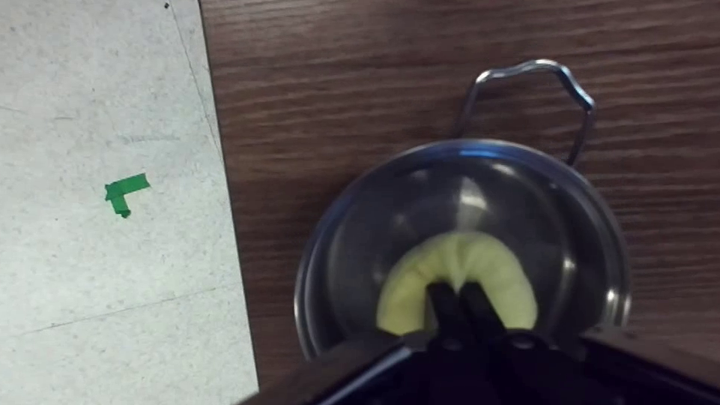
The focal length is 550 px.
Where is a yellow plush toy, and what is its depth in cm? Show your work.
Pixel: (457, 254)
Edges: (382, 285), (527, 277)
Span in pixels = √((527 - 382)² + (285 - 277)²) = 145 px
Actual span ≈ 4.4 cm
Distance = focal length × actual span / span in pixels = 550 × 4.4 / 145 = 16.7 cm
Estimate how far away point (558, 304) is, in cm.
18.2
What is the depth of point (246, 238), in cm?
18.6
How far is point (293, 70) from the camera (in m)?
0.169
